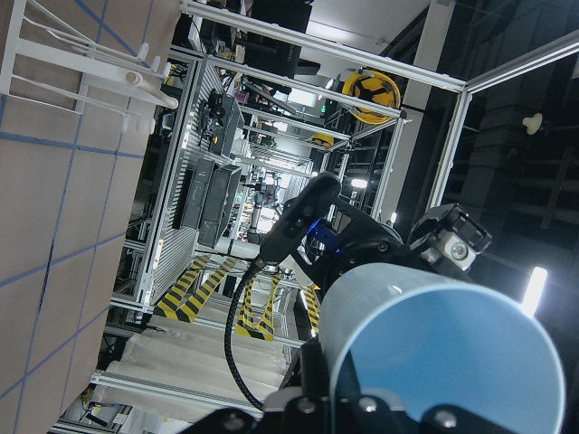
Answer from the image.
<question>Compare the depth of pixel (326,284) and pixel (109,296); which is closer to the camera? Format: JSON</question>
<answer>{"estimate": "pixel (326,284)"}</answer>
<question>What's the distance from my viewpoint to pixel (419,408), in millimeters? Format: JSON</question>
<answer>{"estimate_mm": 186}</answer>
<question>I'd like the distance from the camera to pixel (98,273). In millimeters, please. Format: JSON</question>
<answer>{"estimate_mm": 1142}</answer>
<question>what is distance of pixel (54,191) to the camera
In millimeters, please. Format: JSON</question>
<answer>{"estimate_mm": 779}</answer>
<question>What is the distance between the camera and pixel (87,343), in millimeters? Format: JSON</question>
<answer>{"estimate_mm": 1199}</answer>
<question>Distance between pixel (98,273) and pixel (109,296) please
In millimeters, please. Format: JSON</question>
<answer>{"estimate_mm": 191}</answer>
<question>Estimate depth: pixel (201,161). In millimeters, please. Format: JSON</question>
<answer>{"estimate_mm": 2103}</answer>
